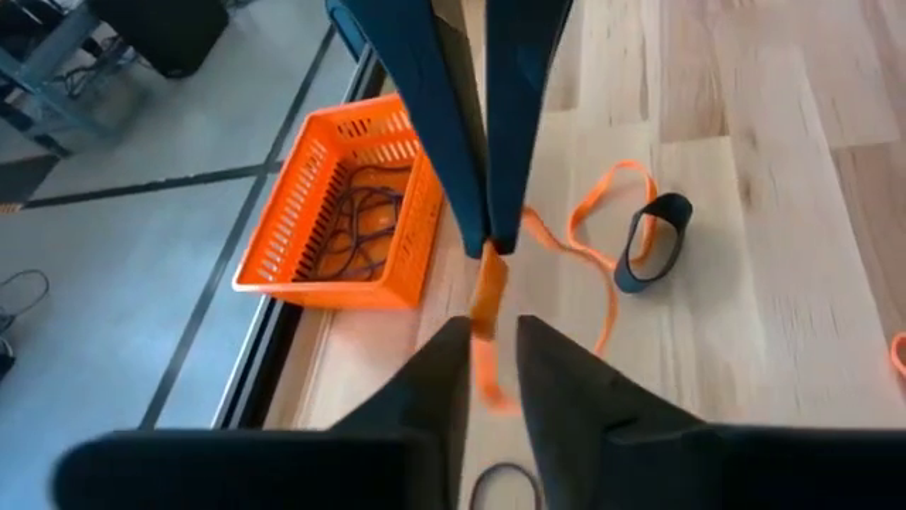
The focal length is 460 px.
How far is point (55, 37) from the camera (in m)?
2.722
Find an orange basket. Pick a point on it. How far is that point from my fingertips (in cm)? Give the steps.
Where the fingertips would meet: at (498, 339), depth ≈ 11.0 cm
Orange basket: at (357, 133), depth ≈ 34.7 cm
Forward = object depth − fingertip depth = 34.7 − 11.0 = 23.7 cm
Right of the fingertips ≈ -8.5 cm
Down from the fingertips ≈ -11.4 cm
Straight-line distance = √(forward² + right² + down²) = √(23.7² + (-8.5)² + (-11.4)²) = 27.6 cm
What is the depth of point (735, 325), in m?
0.215
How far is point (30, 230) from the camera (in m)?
2.653
